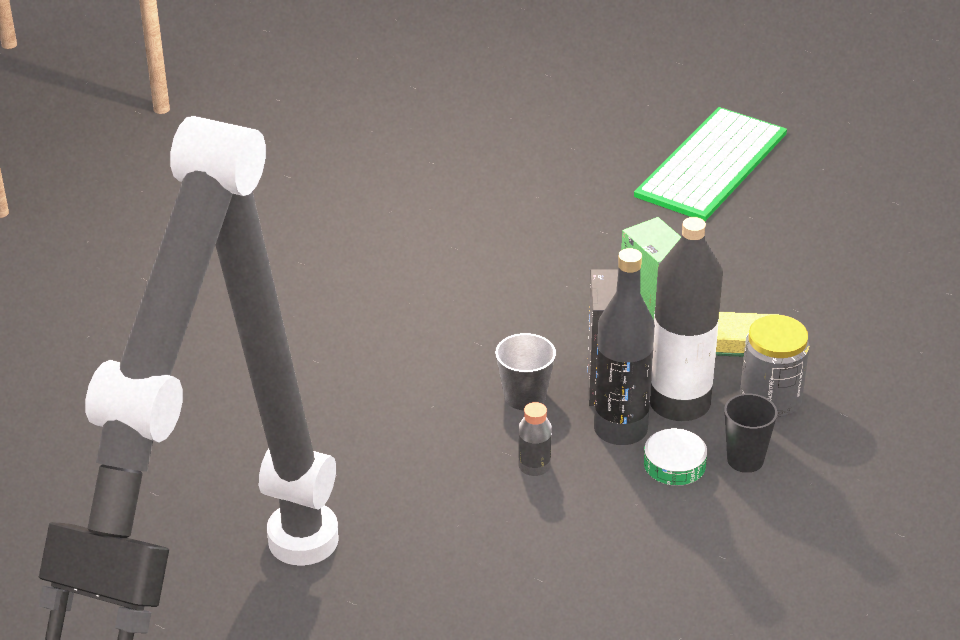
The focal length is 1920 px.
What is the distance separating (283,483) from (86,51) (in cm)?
137.2

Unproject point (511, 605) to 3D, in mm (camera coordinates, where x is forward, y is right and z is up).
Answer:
(2431, 40, -362)

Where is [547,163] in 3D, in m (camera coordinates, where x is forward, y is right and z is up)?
(3.207, 0.113, 0.262)

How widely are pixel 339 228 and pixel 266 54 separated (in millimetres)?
563

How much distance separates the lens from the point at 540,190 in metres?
3.15

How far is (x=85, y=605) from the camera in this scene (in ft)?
7.99

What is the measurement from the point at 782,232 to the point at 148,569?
143.4 centimetres

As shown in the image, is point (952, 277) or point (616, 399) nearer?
point (616, 399)

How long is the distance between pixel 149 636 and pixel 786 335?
953mm

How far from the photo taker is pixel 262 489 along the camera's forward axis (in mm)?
2434

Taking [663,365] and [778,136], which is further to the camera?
[778,136]

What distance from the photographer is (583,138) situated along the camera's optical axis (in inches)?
128.58

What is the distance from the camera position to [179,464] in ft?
8.65

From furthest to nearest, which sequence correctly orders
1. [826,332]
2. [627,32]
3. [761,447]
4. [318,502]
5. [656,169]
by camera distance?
[627,32], [656,169], [826,332], [761,447], [318,502]

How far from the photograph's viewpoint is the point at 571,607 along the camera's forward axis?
242.8 cm

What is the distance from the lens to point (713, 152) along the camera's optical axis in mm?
3200

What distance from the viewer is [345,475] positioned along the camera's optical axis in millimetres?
2619
